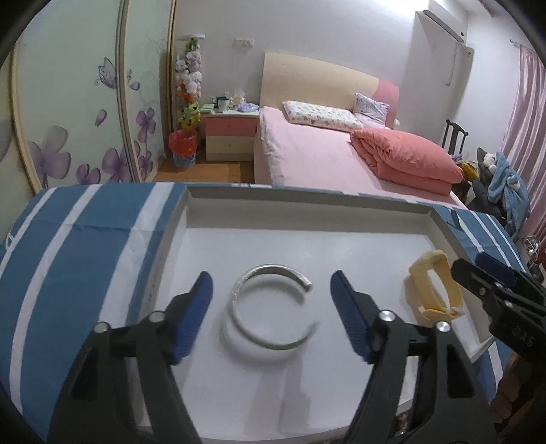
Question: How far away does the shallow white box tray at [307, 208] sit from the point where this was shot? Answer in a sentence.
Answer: In camera coordinates, the shallow white box tray at [307, 208] has a depth of 0.221 m.

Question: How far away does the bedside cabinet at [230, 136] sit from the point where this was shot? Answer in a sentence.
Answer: In camera coordinates, the bedside cabinet at [230, 136] has a depth of 1.659 m.

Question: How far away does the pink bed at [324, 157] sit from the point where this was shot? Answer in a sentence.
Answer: In camera coordinates, the pink bed at [324, 157] has a depth of 1.118 m.

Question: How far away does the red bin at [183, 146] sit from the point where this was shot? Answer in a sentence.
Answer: In camera coordinates, the red bin at [183, 146] has a depth of 1.546 m.

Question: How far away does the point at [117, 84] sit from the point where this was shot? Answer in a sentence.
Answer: In camera coordinates, the point at [117, 84] has a depth of 0.772 m.

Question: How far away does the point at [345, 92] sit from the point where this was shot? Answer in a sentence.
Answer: In camera coordinates, the point at [345, 92] has a depth of 1.687 m.

